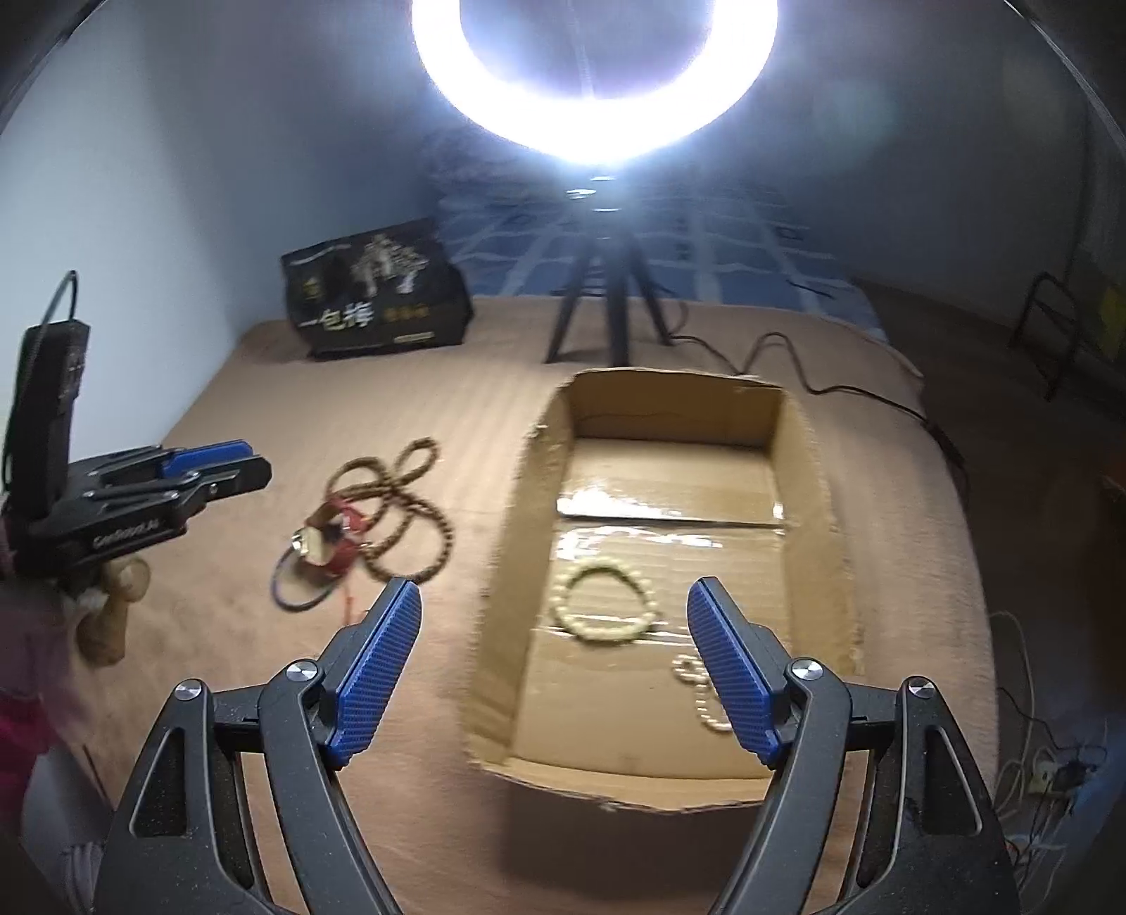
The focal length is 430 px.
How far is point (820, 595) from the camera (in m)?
0.195
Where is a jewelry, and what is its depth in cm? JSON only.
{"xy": [627, 630], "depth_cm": 23.0}
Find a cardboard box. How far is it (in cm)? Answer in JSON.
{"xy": [678, 474], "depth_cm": 30.5}
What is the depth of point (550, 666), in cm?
22.4
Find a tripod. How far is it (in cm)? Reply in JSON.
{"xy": [611, 243], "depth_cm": 30.3}
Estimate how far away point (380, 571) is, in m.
0.282
